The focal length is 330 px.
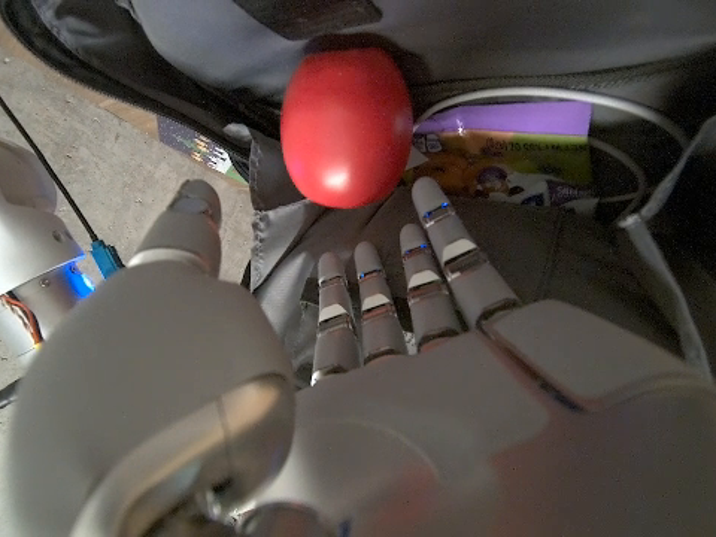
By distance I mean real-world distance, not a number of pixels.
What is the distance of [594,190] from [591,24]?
0.376 feet

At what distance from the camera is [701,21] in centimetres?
11.3

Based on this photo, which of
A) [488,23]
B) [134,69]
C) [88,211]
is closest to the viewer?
[488,23]

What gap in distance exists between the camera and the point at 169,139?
51.1 cm

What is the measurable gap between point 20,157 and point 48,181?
0.02 m

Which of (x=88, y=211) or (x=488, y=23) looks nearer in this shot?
(x=488, y=23)

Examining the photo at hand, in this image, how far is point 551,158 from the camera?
0.650 ft

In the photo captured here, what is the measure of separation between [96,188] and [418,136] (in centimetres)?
74.4

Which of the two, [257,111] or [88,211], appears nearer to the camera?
[257,111]

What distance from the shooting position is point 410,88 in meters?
0.19

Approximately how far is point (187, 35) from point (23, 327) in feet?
0.62

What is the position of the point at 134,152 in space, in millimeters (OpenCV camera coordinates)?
(-498, -236, 712)

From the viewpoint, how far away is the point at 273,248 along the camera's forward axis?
258 mm

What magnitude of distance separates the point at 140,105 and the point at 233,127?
0.07 m

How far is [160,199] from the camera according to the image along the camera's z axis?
2.507ft

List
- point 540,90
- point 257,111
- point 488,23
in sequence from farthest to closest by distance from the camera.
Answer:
point 257,111, point 540,90, point 488,23

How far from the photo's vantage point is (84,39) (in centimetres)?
17.5

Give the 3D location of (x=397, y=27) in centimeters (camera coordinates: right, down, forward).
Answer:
(1.7, -9.6, 14.8)

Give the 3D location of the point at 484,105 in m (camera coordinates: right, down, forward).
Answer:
(0.067, -0.081, 0.186)

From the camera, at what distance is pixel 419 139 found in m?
0.23

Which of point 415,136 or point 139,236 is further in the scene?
point 139,236

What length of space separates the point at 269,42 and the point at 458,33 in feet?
0.31

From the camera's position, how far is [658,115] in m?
0.15
